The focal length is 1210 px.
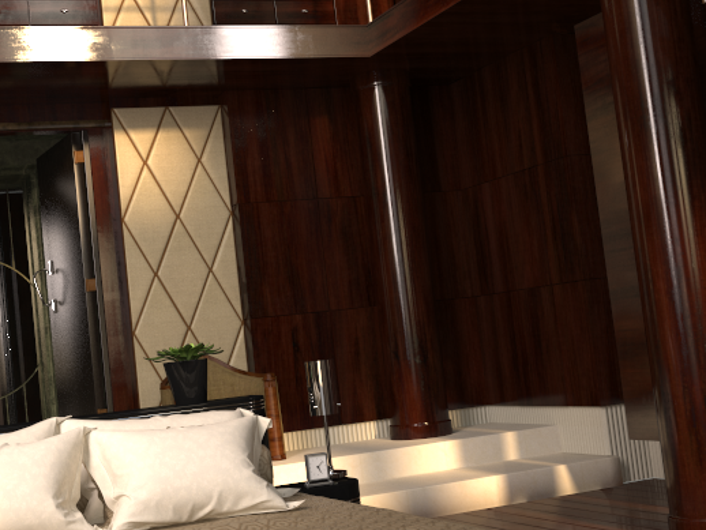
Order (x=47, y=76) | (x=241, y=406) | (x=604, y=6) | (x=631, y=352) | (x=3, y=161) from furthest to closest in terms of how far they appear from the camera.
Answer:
1. (x=3, y=161)
2. (x=47, y=76)
3. (x=631, y=352)
4. (x=604, y=6)
5. (x=241, y=406)

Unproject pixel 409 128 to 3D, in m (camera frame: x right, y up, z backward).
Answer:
(0.30, 0.72, -6.39)

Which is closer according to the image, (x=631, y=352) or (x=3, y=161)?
(x=631, y=352)

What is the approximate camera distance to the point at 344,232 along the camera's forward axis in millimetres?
6575

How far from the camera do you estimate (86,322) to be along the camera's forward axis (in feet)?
20.5

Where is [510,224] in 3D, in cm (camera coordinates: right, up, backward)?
(83, 22, -646)

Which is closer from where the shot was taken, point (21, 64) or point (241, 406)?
point (241, 406)

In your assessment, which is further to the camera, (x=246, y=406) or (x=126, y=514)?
(x=246, y=406)

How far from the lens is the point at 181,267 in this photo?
627 centimetres

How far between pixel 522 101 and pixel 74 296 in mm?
2577

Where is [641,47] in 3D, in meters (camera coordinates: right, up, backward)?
(1.02, 0.78, -4.35)

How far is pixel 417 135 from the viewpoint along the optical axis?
269 inches

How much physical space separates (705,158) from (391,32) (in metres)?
1.93

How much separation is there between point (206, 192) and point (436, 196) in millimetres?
1327

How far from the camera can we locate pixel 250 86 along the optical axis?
20.9 ft

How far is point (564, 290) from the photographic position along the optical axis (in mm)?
6061

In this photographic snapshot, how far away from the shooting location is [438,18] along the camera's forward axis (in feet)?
17.8

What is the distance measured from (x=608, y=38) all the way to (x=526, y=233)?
77.9 inches

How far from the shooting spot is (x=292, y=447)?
635cm

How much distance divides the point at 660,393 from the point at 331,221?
8.51 feet

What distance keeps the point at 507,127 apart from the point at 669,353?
7.73 ft

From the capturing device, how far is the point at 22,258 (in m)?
7.82

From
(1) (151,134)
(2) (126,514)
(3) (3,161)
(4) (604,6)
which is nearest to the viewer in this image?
(2) (126,514)
